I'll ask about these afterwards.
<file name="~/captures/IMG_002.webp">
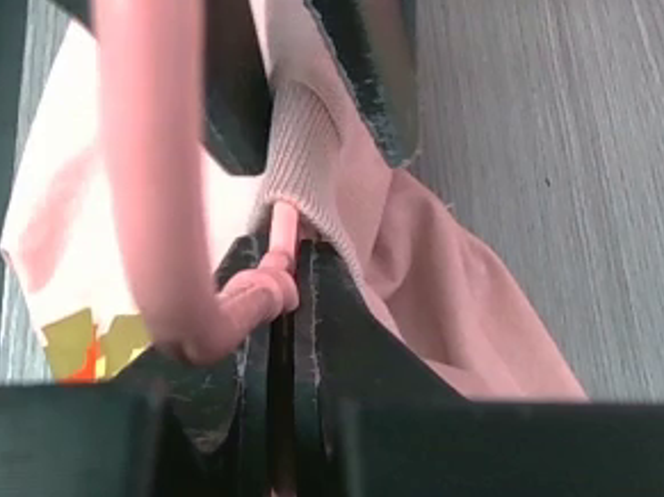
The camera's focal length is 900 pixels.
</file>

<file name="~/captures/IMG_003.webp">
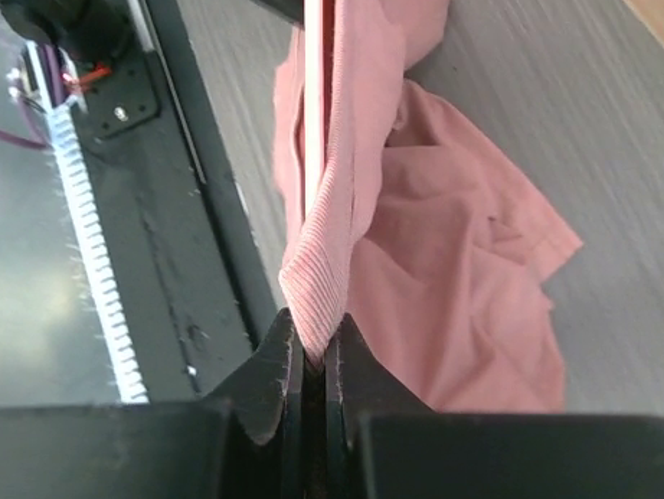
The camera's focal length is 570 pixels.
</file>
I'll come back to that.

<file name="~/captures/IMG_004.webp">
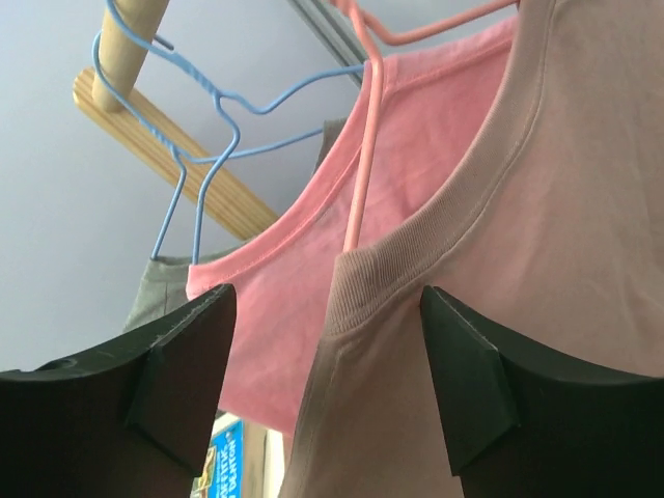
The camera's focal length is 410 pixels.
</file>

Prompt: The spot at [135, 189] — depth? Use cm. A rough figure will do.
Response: approx. 48 centimetres

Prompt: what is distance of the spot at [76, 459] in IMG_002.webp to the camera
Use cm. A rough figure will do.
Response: approx. 4 centimetres

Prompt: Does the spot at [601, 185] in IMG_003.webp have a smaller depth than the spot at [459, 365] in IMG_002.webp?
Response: no

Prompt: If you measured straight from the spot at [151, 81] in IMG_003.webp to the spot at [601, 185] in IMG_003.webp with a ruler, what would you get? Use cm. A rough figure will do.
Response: approx. 41 centimetres

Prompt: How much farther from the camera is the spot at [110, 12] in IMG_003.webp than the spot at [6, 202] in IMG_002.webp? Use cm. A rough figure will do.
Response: 15 centimetres

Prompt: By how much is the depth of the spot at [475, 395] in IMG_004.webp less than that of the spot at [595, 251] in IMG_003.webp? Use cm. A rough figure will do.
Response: 34 centimetres

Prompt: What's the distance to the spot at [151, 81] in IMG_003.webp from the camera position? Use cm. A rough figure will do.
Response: approx. 53 centimetres

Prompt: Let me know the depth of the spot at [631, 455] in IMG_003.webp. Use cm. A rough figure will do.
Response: approx. 3 centimetres

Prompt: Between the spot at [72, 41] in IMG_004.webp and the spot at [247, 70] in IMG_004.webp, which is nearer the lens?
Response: the spot at [72, 41] in IMG_004.webp

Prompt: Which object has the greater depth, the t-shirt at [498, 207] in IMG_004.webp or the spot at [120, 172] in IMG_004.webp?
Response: the spot at [120, 172] in IMG_004.webp

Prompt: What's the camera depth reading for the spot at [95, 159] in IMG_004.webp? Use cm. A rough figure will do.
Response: approx. 46 centimetres

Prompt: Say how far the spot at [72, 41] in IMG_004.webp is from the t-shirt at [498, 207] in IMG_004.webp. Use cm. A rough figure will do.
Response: approx. 49 centimetres

